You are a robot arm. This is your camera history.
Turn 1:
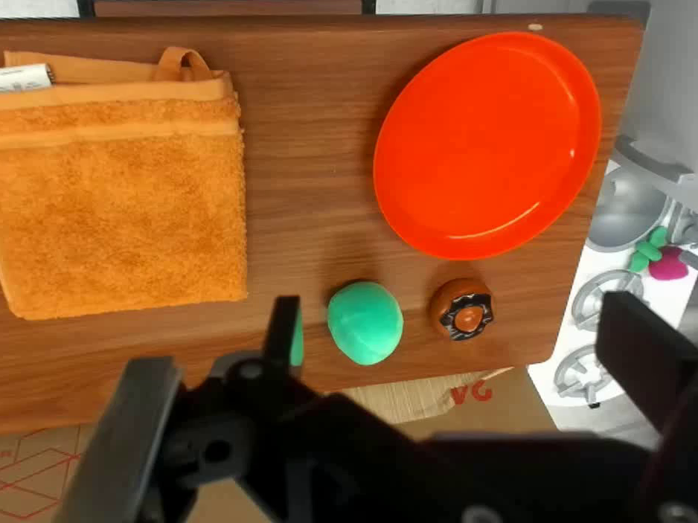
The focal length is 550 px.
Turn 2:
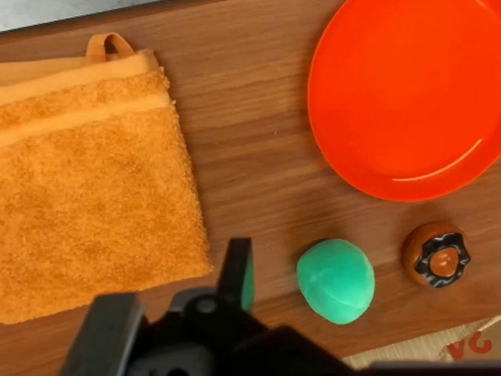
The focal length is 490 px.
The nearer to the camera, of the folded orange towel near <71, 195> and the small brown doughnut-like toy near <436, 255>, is the folded orange towel.
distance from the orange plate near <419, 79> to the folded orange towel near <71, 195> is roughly 28.1 centimetres
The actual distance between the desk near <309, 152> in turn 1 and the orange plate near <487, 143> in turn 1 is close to 14.4 centimetres.
